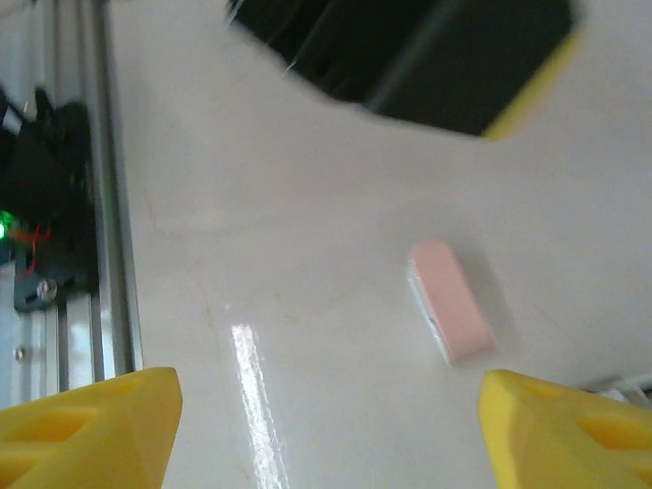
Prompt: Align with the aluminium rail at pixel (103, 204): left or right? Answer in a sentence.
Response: To reach the aluminium rail at pixel (103, 204), the hand has to go left.

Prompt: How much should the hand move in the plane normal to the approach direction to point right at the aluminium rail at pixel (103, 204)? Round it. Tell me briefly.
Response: Go 19 cm left and 5 cm down.

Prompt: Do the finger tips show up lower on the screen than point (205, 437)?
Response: No.

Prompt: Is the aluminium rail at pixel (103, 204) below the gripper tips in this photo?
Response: No.

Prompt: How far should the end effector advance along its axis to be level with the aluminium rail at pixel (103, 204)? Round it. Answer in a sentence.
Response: For the fingertips to be even with the aluminium rail at pixel (103, 204), the arm must advance 24 cm.

